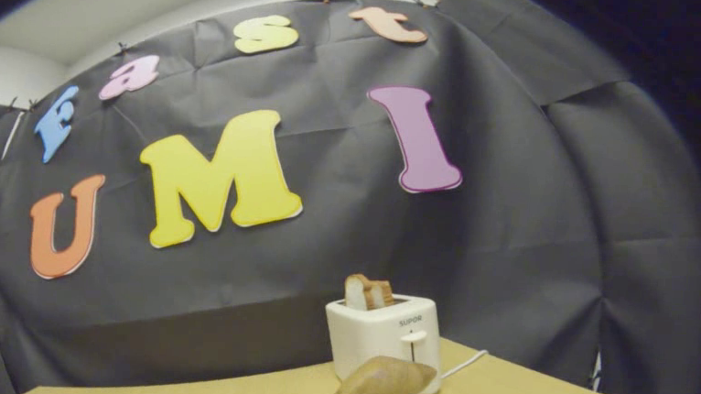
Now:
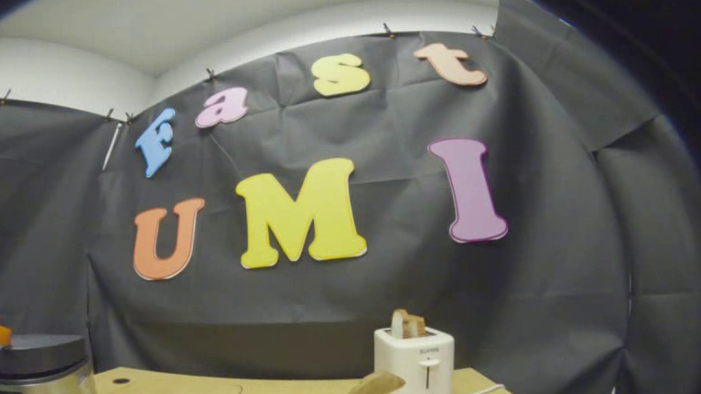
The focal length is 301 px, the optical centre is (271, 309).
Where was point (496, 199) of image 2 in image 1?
[446, 147]
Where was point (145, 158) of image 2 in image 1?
[44, 141]
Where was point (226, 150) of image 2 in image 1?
[130, 118]
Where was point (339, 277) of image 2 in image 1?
[271, 244]
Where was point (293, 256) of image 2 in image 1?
[212, 225]
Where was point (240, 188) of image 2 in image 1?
[145, 155]
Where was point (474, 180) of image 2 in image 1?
[421, 127]
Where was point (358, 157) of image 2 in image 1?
[285, 108]
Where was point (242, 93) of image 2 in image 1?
[153, 60]
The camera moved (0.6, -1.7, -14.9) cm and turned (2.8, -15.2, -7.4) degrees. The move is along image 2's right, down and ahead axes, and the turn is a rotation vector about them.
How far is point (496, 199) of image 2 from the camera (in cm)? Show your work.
Same point in image 1: (446, 147)
Lens distortion: too large to triangulate
Depth by eye ≈ 52.6 cm
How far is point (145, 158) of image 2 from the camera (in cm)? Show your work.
Same point in image 1: (44, 141)
Lens distortion: too large to triangulate
Depth by eye ≈ 106.2 cm
